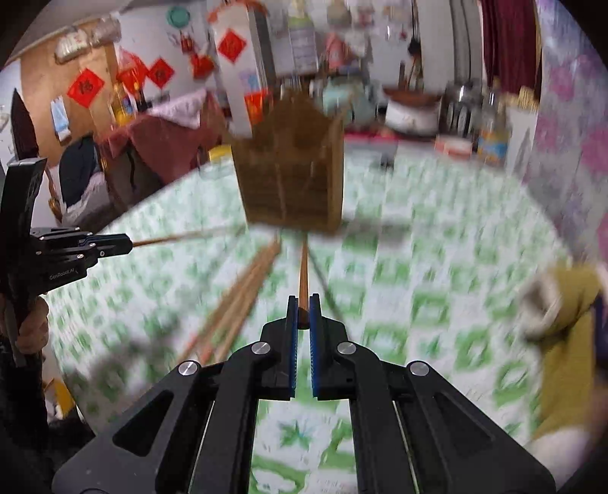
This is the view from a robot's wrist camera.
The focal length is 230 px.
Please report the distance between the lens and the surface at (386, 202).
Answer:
roughly 0.385 meters
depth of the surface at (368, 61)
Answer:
roughly 1.741 meters
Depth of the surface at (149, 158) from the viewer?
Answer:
roughly 1.301 meters
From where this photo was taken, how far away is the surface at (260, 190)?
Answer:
roughly 0.326 meters
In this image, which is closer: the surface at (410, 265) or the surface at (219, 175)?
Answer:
the surface at (410, 265)
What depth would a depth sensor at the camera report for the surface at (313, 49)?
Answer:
roughly 1.591 meters
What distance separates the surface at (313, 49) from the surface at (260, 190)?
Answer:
roughly 2.122 meters
